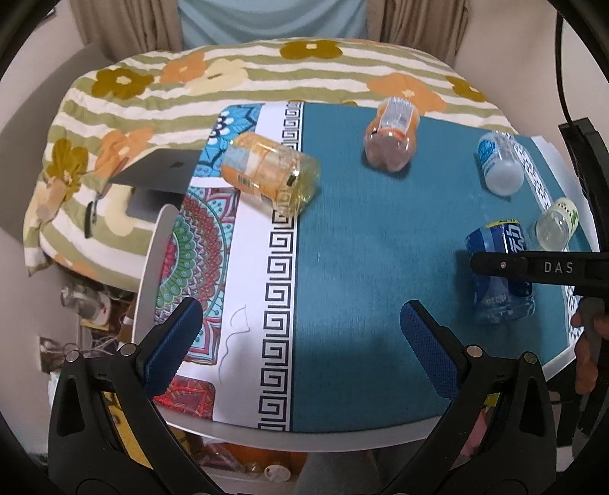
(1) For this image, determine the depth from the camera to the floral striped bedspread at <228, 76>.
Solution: about 69.3cm
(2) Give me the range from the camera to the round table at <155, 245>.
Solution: about 18.1cm
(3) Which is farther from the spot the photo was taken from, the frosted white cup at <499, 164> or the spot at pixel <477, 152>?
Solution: the spot at pixel <477, 152>
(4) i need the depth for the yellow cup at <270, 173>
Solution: about 18.8cm
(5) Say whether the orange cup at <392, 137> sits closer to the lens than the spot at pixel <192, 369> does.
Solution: nope
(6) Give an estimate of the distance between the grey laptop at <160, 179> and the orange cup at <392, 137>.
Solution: about 41.9cm
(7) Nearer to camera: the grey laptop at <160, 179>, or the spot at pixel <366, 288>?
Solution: the spot at pixel <366, 288>
